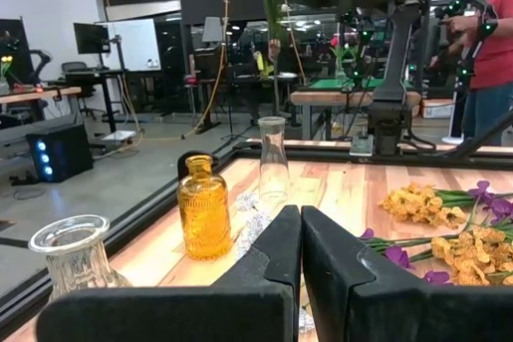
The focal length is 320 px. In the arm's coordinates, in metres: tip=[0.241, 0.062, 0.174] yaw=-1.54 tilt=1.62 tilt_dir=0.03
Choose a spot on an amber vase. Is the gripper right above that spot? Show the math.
Amber vase: at (202, 191)
Spot straight below the gripper: below the picture
Offset right in the picture: about -0.095 m
Offset up in the picture: about 0.268 m
Picture right, in the arm's axes = (cos(yaw), sin(yaw)) = (cos(-1.54), sin(-1.54)) = (0.031, -1.000)
Picture up, in the arm's axes = (-sin(yaw), cos(yaw)) = (1.000, 0.031)
Move = offset right * picture right + offset up * picture up = -0.095 * (0.031, -1.000) + 0.268 * (1.000, 0.031) = (0.265, 0.103) m
Goal = tip + move = (0.241, 0.062) + (0.265, 0.103) = (0.506, 0.165) m
Distance to move = sqrt(0.265^2 + 0.103^2) = 0.284 m
Lined up (within 0.02 m)? 0.284 >= 0.02, so no
